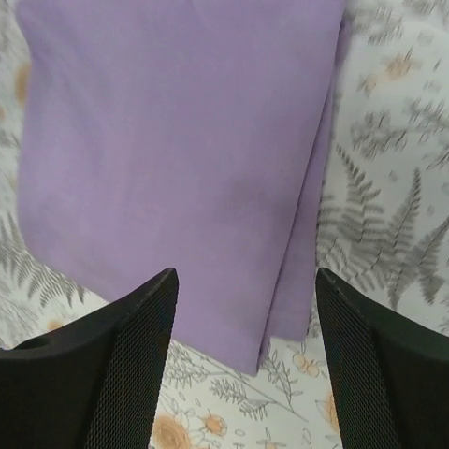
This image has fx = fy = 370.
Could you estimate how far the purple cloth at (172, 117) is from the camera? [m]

0.251 metres from the camera.

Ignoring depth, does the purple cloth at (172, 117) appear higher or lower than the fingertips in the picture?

The purple cloth at (172, 117) is higher in the picture.

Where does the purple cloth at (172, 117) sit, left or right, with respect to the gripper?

The purple cloth at (172, 117)? left.

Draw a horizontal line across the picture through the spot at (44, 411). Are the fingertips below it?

No.

